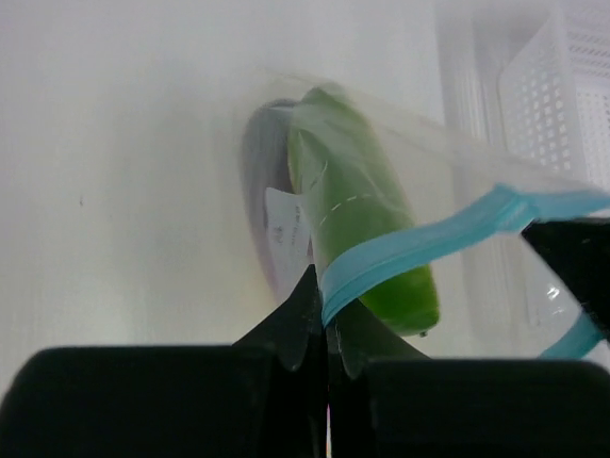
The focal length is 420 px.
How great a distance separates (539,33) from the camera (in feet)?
1.13

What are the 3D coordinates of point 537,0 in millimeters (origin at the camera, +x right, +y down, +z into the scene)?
(270, -266, 463)

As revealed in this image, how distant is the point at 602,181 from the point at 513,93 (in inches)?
6.91

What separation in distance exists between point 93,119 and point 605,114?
1.796 ft

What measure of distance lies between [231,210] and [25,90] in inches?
6.16

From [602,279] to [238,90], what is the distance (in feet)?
0.90

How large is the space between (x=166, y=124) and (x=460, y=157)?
0.27m

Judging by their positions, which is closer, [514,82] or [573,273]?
[573,273]

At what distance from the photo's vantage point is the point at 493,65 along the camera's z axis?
42.8 centimetres

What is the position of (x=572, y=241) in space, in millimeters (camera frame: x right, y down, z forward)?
(114, 5, 172)

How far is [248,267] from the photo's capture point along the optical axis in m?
0.32

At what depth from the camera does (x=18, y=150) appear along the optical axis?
10.80 inches

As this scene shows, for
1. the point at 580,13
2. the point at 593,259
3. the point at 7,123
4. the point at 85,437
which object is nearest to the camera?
the point at 85,437

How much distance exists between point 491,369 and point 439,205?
1.212 feet

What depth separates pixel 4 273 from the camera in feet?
0.87

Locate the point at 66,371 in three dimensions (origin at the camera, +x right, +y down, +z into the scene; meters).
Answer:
(-0.019, 0.012, 0.035)

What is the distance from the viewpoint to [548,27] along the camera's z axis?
326 millimetres

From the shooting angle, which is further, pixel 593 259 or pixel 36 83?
pixel 36 83

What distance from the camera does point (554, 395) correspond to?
3.2cm

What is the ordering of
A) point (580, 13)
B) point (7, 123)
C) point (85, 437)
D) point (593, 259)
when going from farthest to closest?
point (580, 13) > point (7, 123) > point (593, 259) > point (85, 437)

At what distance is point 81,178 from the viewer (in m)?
0.28

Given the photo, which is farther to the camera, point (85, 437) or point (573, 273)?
point (573, 273)

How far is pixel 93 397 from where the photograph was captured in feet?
0.11
